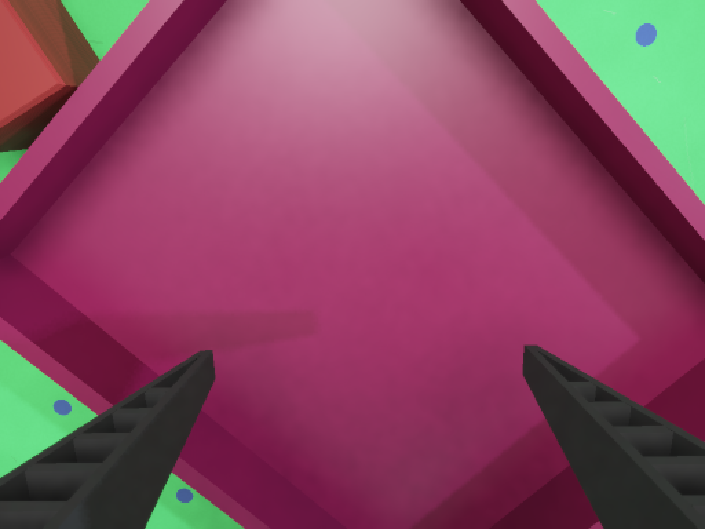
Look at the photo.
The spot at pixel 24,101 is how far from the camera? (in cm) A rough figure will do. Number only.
15
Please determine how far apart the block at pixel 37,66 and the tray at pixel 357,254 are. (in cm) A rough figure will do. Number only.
11
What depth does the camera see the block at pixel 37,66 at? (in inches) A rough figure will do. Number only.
6
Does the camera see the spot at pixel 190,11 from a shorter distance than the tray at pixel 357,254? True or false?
True.
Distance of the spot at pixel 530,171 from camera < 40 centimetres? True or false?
True.
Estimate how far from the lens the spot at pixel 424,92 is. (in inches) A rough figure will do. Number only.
7
